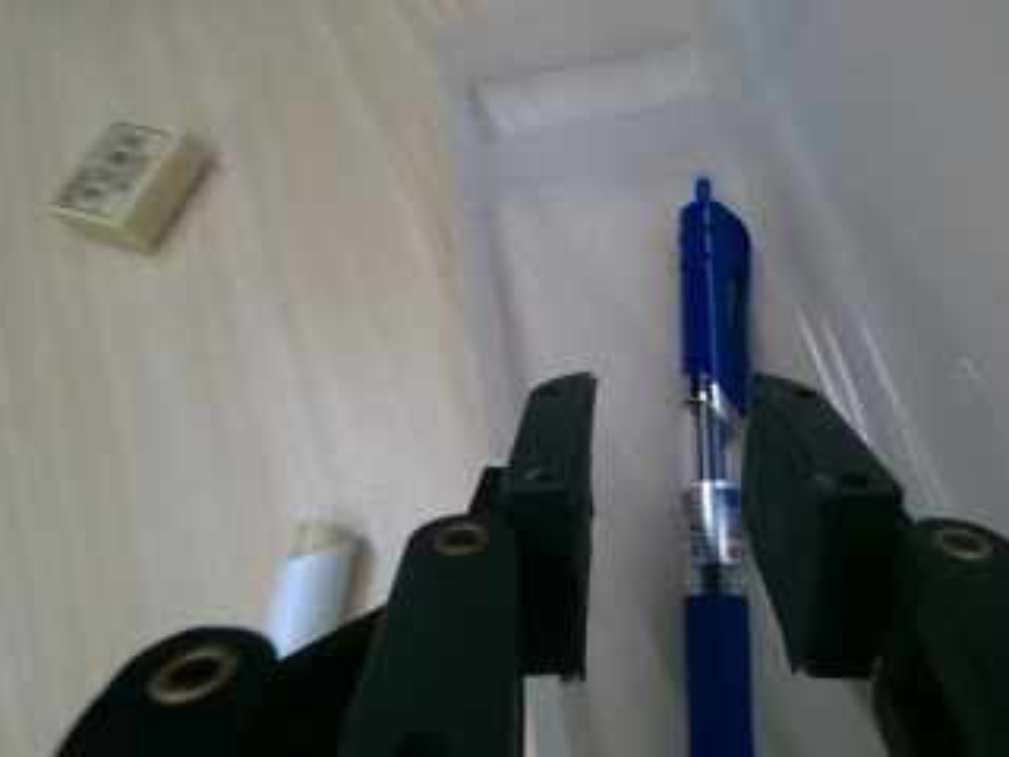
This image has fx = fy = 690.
The small cream eraser at (130, 184): how wide in mm?
around 25mm

Camera distance of the blue pen at (717, 241) in mm?
around 152mm

What's the distance from my viewpoint to the small cream eraser at (130, 184) in mm?
around 169mm

